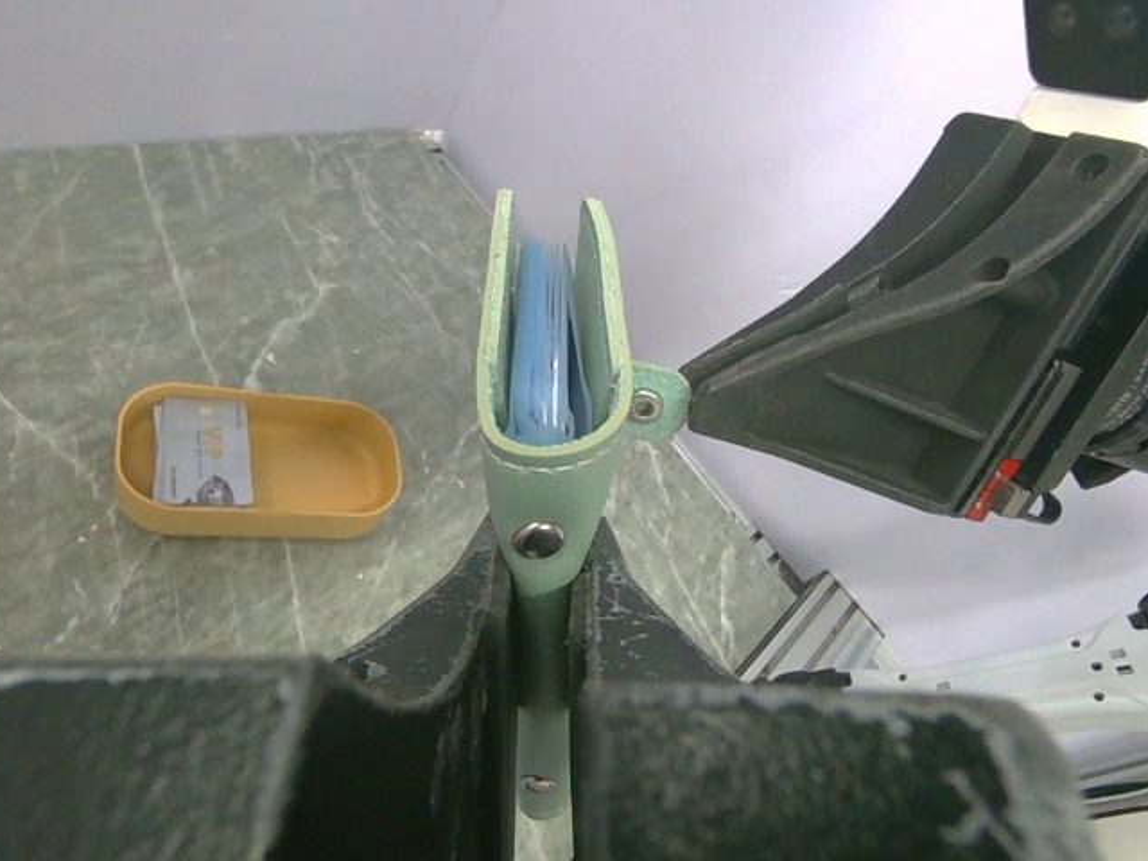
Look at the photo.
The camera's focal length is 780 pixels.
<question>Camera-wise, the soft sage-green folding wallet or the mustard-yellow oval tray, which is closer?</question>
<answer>The soft sage-green folding wallet.</answer>
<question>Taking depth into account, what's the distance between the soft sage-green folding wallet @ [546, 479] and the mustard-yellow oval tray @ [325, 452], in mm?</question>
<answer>About 555 millimetres.</answer>
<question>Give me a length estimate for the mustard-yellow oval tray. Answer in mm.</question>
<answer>About 193 millimetres.</answer>
